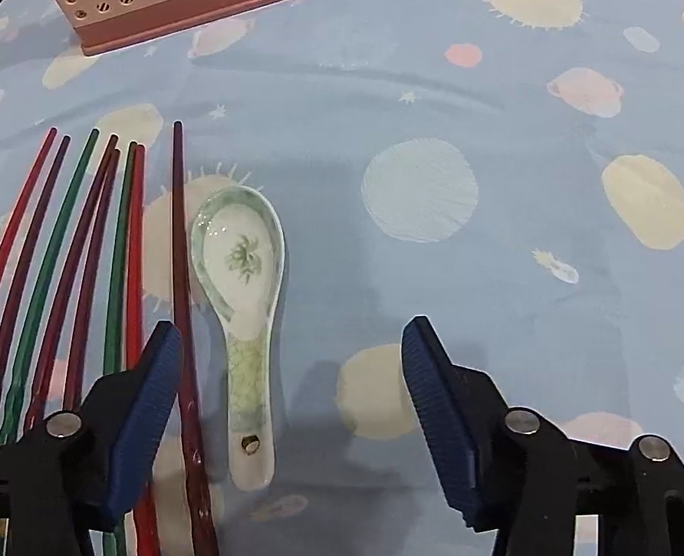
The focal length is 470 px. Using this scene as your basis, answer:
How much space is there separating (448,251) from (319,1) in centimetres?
18.2

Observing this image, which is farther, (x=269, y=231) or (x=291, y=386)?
(x=269, y=231)

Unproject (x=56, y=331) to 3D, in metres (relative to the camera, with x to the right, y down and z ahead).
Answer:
(-0.125, 0.028, 0.183)

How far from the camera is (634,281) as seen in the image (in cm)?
15.9

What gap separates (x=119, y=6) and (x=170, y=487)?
0.916 feet

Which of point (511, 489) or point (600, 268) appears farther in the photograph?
point (600, 268)

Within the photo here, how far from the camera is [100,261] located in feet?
0.646

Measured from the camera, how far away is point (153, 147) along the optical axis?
8.65 inches

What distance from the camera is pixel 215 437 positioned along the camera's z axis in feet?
0.521

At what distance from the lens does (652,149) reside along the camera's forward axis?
7.11 inches

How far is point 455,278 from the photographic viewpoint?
0.561 feet

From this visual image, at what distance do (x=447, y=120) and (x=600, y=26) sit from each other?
12.9 centimetres

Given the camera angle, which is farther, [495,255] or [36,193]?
[36,193]

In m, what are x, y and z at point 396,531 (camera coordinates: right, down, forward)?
(0.019, 0.083, 0.139)

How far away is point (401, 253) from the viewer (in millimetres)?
178

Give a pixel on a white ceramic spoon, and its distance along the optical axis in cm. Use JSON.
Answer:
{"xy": [244, 287], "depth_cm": 18.1}

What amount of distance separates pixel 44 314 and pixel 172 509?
10.8 cm

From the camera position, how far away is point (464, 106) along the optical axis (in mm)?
203
